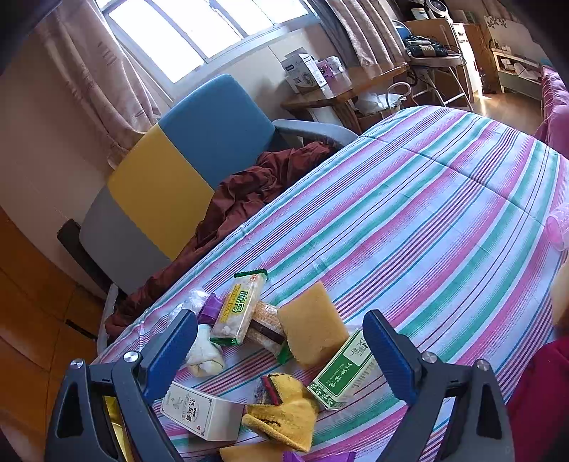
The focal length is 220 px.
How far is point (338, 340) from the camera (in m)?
0.177
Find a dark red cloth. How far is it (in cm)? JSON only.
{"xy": [242, 194], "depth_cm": 58.5}
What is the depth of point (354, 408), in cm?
15.1
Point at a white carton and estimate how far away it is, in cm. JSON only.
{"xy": [212, 417], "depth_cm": 16.2}
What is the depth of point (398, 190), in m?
0.278
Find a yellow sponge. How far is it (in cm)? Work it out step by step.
Pixel: (315, 329)
Edges: (287, 341), (338, 314)
Apparent span = √((338 − 287)² + (341 − 314)²) = 58 px
Physical span ≈ 5.2 cm
Depth = focal length × physical span ÷ apparent span = 220 × 5.2 ÷ 58 = 19.7 cm
